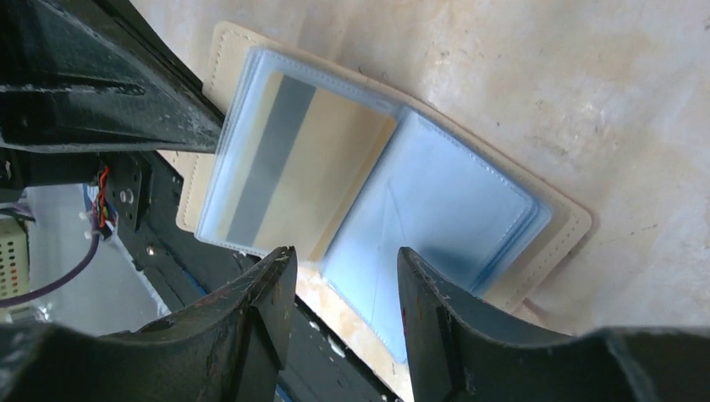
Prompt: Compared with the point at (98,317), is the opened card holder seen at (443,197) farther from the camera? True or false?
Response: false

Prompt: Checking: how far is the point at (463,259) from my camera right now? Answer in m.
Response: 0.139 metres

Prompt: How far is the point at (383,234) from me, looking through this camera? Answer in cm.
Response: 16.0 centimetres

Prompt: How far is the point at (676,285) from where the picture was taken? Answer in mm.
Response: 109 millimetres

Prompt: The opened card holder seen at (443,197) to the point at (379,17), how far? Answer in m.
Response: 0.084 metres

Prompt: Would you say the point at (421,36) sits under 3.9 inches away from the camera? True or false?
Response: false

